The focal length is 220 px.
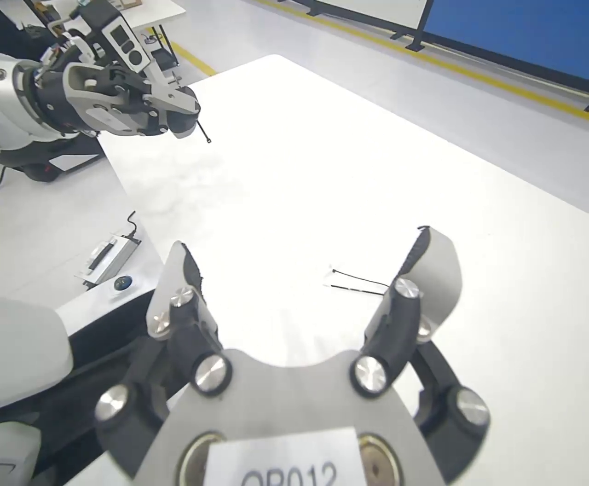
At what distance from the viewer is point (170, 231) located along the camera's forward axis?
0.36 m

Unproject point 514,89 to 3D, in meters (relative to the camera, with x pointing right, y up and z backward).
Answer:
(1.662, 1.088, -1.576)

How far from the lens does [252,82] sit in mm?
598

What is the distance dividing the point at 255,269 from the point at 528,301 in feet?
1.24

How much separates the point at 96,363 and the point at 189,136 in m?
0.70

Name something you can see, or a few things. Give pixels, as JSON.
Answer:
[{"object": "cable", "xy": [358, 290]}]

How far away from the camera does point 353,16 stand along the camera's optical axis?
2239mm

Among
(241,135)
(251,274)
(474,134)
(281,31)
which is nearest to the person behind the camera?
(251,274)

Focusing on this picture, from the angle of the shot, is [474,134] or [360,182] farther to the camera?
[474,134]

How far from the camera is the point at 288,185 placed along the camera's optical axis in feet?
1.32

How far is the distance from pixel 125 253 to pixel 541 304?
57.16 inches

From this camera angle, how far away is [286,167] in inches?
16.77

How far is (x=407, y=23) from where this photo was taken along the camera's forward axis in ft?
6.35

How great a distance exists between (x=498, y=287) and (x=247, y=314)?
352 mm

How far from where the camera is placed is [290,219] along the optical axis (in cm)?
36.3

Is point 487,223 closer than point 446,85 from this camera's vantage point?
Yes

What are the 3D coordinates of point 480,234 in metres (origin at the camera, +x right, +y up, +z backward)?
(0.294, -0.004, -0.332)

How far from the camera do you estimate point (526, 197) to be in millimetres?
361
